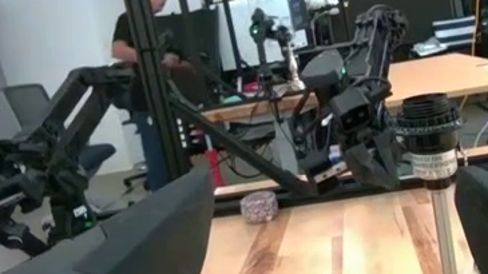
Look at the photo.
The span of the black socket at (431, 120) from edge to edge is 41 millimeters.
